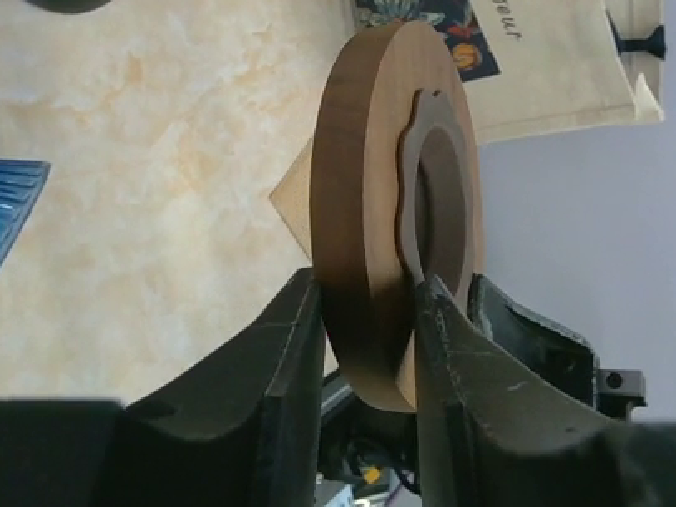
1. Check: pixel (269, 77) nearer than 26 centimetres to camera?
no
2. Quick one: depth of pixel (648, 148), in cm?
About 69.0 centimetres from the camera.
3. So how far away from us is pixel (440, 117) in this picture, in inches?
6.7 inches from the camera.
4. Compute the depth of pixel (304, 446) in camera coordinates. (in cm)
Roughly 11.1 centimetres.
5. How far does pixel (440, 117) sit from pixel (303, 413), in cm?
It comes to 9.5 centimetres.
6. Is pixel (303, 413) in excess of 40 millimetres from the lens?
yes
